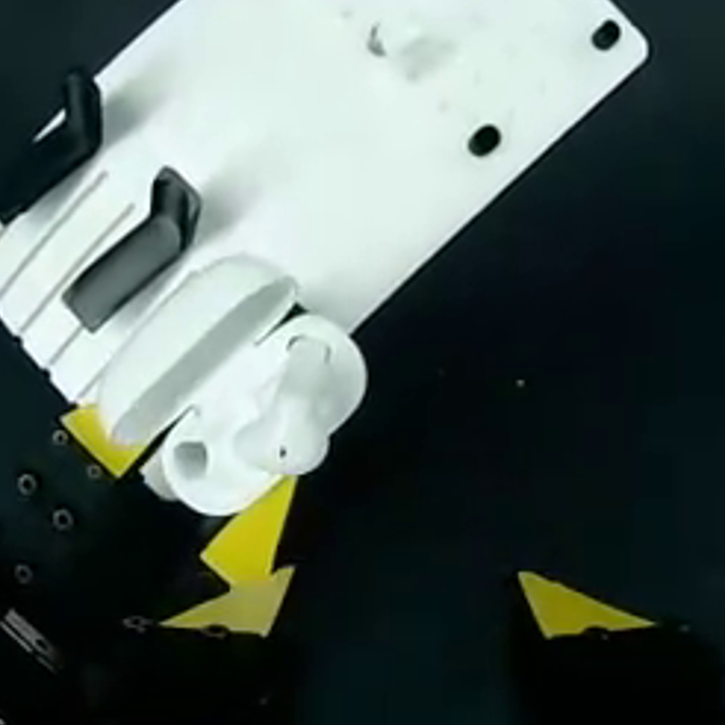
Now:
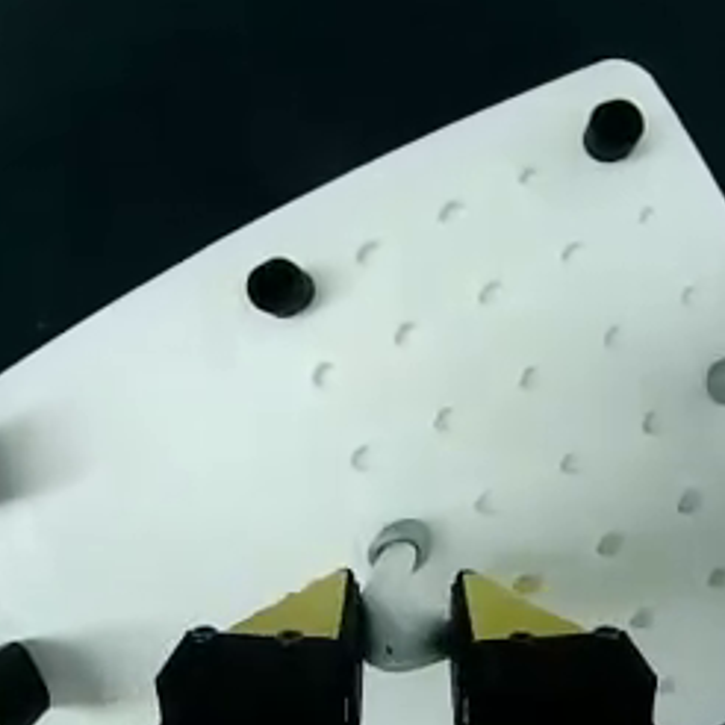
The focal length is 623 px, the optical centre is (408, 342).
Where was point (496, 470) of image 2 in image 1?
[413, 0]
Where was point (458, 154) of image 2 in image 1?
out of view
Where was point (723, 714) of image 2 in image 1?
[583, 101]
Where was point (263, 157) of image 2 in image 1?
out of view
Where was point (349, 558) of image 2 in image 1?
[357, 59]
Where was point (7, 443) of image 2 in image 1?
[131, 91]
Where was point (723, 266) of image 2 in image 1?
out of view
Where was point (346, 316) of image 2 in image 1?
out of view
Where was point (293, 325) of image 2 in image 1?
out of view
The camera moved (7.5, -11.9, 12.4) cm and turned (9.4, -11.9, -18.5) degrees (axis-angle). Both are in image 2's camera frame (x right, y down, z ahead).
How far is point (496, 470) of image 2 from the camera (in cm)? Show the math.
Same point in image 1: (413, 0)
Lens distortion: too large to triangulate
Depth by eye ≈ 12.9 cm
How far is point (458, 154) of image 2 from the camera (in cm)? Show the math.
Same point in image 1: out of view, so can't triangulate
Depth by eye ≈ 13.5 cm
